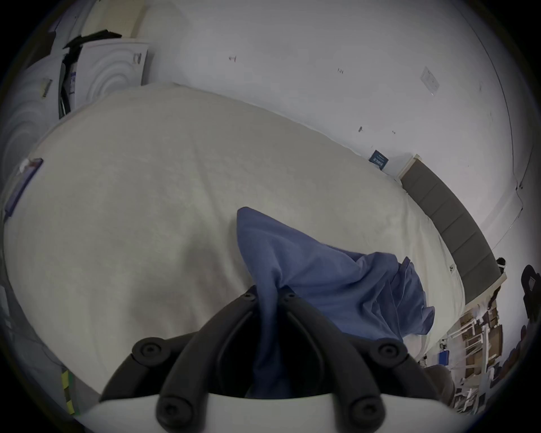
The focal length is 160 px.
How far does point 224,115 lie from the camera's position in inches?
17.91

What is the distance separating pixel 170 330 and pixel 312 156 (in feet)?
1.720

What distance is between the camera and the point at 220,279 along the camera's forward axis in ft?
0.486

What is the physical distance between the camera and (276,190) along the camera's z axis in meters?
0.274

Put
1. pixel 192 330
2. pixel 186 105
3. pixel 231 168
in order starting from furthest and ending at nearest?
1. pixel 186 105
2. pixel 231 168
3. pixel 192 330

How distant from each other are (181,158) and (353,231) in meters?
0.348

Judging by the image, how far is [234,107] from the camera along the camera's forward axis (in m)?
0.576

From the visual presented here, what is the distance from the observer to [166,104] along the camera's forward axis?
38.3cm

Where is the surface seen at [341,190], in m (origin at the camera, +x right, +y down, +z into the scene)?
(0.184, -0.069, 0.390)

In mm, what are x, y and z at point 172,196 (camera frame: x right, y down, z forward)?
(-129, -27, 184)

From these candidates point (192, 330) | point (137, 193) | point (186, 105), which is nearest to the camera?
point (192, 330)

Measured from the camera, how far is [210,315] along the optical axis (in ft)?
0.402

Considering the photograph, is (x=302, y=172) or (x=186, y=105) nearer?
(x=302, y=172)

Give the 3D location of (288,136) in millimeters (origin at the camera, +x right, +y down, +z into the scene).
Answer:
(62, -291, 530)

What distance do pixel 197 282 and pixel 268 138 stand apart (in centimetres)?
42.4

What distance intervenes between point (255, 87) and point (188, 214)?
102.0cm

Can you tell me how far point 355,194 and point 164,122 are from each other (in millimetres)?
550

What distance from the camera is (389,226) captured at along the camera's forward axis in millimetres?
394

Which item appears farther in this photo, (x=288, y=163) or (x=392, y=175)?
(x=392, y=175)

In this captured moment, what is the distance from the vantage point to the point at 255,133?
1.400 feet

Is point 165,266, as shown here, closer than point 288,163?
Yes

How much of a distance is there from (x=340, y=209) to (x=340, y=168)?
0.273 metres

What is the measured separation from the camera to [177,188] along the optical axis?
0.195 m
